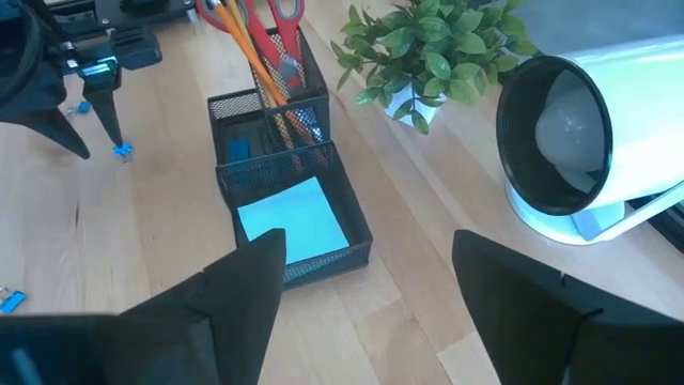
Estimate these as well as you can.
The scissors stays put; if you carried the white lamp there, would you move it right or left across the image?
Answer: Left
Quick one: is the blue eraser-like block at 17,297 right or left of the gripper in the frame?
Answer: Left
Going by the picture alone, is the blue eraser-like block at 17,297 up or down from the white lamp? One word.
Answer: Down
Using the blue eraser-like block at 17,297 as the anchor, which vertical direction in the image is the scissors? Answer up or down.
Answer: Up
